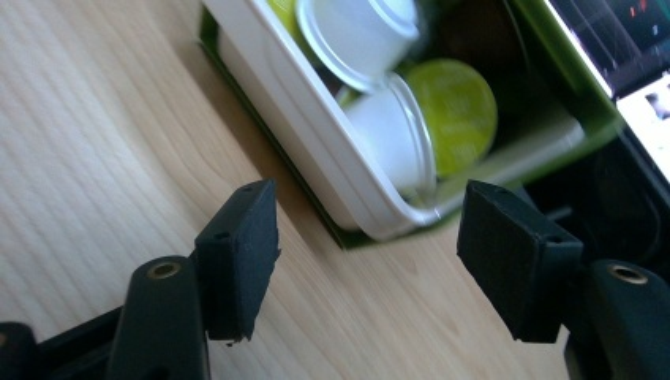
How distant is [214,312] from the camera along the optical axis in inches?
2.76

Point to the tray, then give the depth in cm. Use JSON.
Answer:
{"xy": [316, 133], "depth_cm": 12.6}

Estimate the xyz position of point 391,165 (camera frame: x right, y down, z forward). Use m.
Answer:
(0.022, -0.009, 0.136)

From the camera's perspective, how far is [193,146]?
5.83 inches

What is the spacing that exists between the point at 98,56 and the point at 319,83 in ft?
0.299

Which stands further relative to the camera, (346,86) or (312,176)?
(312,176)

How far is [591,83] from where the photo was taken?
11.3 cm

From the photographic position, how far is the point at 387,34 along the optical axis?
0.443 feet

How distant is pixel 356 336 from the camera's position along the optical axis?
0.538 ft

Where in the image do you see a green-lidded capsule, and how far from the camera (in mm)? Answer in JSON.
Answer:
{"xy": [454, 111], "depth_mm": 135}

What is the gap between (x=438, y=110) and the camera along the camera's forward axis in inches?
5.34

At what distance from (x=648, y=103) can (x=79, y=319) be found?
1890 mm

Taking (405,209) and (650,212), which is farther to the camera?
(650,212)

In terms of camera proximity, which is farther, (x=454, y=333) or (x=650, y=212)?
(x=650, y=212)

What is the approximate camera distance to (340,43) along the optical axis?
0.452 ft

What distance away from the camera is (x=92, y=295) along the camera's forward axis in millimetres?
99

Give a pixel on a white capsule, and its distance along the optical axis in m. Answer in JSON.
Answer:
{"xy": [359, 32], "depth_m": 0.134}

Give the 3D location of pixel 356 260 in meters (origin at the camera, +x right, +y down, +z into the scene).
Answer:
(0.012, 0.039, 0.191)

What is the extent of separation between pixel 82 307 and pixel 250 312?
5.6 centimetres

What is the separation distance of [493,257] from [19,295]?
12.0cm
